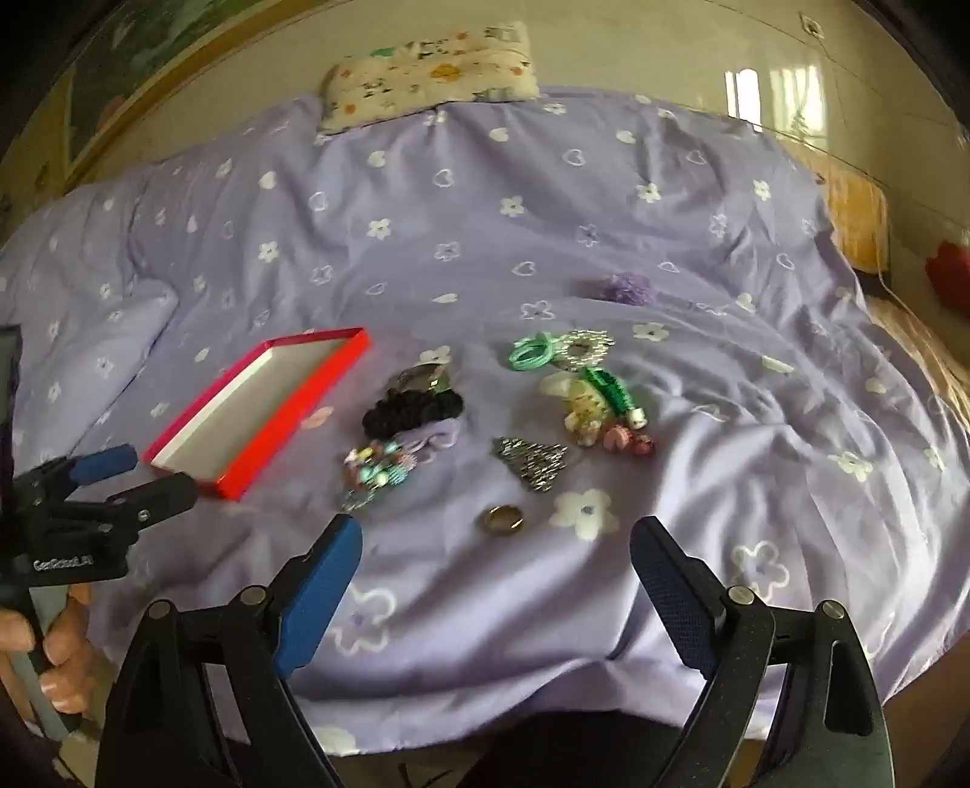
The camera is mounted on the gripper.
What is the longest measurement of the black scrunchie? Roughly 8.4 cm at its longest.
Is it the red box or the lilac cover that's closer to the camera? The lilac cover.
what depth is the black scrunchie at I'd estimate 29.6 cm.
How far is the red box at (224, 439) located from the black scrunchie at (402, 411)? Roughly 25.4 cm in a straight line.
